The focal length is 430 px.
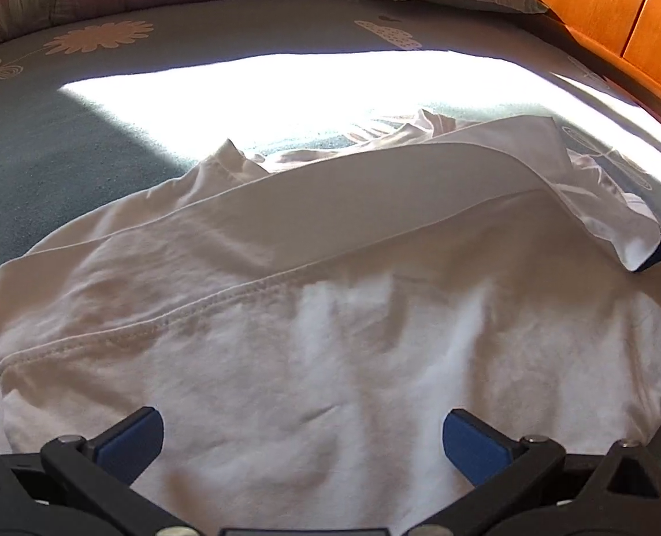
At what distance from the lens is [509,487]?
6.7cm

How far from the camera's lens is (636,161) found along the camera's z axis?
0.445 meters

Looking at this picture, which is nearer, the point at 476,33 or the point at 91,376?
the point at 91,376

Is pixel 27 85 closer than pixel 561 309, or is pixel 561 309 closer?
pixel 561 309

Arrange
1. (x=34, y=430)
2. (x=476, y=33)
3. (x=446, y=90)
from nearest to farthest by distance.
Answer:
(x=34, y=430) < (x=446, y=90) < (x=476, y=33)

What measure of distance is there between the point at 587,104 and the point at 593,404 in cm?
55.1

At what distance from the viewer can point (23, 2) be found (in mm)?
433

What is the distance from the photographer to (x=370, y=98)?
37.7 centimetres

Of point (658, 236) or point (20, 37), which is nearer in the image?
point (658, 236)

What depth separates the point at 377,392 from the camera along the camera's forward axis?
0.173 m

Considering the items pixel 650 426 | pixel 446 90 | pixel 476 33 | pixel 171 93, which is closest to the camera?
pixel 650 426

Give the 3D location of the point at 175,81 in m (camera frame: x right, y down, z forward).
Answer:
(-0.140, -0.177, 0.357)

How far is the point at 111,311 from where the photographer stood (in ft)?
0.577

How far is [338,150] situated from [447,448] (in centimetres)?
22.9

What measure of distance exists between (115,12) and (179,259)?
1.909ft

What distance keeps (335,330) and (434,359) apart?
0.048m

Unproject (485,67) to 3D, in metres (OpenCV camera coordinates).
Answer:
(0.218, -0.284, 0.529)

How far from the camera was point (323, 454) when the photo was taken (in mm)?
150

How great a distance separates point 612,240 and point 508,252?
0.321 feet

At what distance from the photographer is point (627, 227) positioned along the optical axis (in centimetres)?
26.0

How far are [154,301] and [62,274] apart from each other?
0.052 meters

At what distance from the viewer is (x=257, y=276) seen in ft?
0.681

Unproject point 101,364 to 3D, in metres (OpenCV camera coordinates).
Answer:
(-0.095, 0.039, 0.158)
